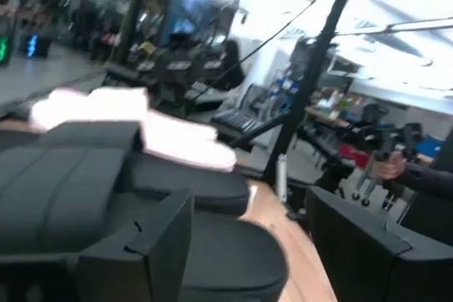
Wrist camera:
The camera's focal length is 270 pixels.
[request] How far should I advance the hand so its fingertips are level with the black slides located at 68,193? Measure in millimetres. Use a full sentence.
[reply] The forward offset of the black slides located at 68,193 from the gripper's fingertips along the tool axis is 17mm.
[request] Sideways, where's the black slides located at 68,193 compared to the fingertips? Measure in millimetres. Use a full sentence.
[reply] For the fingers to line up with the black slides located at 68,193, the hand should shift 86mm to the left.
